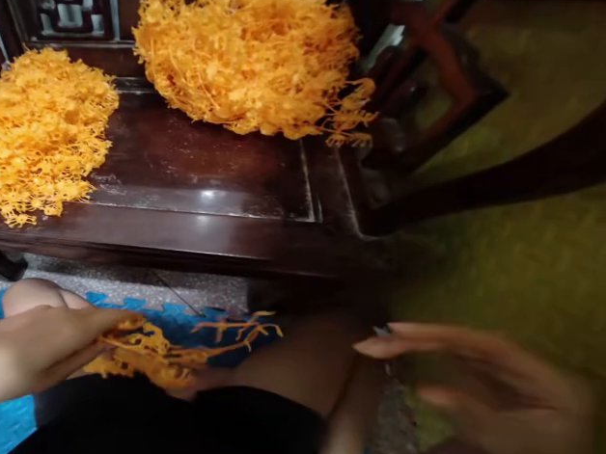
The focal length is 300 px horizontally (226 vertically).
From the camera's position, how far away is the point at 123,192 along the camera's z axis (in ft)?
1.161

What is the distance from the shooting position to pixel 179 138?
459 mm

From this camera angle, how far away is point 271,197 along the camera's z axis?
0.428 meters

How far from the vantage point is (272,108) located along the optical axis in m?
0.456

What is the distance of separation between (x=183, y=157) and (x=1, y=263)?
1.442ft

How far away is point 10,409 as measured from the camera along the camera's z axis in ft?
1.099

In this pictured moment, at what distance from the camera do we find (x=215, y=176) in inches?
16.79

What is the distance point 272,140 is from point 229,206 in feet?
0.598

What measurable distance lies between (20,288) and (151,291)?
26.9 centimetres

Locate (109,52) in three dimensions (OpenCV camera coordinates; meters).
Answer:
(-0.317, -0.430, 0.497)

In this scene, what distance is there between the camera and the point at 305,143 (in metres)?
0.523

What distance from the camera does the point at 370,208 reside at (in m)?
0.421

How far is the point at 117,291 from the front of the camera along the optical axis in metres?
0.553

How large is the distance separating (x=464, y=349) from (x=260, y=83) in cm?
42.5

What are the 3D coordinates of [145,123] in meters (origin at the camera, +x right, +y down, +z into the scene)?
(-0.229, -0.230, 0.465)

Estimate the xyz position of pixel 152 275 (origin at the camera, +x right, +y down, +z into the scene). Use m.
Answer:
(-0.293, 0.139, 0.616)

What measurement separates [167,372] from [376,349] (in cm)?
13.7

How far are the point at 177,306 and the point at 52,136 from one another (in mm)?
474
